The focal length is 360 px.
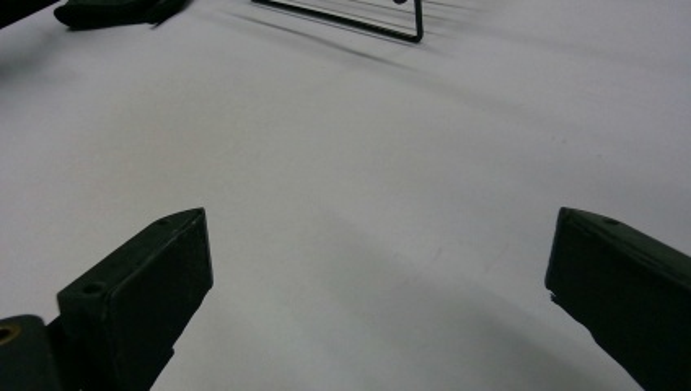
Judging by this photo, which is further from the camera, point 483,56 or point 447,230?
point 483,56

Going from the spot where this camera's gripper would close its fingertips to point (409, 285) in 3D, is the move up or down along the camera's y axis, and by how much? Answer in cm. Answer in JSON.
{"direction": "down", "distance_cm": 2.8}

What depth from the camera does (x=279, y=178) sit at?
0.612 ft

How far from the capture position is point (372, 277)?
142 millimetres

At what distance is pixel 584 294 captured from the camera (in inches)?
3.16

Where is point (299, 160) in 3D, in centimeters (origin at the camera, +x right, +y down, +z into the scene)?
(-2.5, -1.9, 19.1)

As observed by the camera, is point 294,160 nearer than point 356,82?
Yes

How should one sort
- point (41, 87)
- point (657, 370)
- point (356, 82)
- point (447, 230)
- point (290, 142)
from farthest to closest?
point (41, 87) > point (356, 82) > point (290, 142) > point (447, 230) > point (657, 370)

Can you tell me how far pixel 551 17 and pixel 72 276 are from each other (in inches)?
12.24

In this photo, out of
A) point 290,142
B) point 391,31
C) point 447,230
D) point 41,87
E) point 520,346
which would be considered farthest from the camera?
point 41,87

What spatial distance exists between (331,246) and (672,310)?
0.112 metres

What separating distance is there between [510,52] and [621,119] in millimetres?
74

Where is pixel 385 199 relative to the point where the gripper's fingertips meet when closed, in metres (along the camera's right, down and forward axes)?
(0.010, -0.004, 0.052)

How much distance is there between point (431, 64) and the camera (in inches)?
8.62

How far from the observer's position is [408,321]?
0.128 metres

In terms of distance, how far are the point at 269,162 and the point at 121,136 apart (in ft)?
0.411

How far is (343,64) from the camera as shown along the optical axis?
0.785 feet

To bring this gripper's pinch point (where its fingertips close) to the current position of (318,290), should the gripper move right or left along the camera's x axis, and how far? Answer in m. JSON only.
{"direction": "left", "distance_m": 0.019}

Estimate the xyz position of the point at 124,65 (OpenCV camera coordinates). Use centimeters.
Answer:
(-19.6, -11.5, 31.3)

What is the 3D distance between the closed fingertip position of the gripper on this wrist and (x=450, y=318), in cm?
4.9

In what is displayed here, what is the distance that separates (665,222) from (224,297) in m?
0.175

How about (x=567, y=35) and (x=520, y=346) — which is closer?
(x=520, y=346)

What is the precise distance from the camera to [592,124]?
0.165m

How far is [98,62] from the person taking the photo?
1.078 ft

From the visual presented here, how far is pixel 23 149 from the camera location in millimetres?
262

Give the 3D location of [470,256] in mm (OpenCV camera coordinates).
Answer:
(49, 24, 139)

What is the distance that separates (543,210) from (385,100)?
0.347 ft
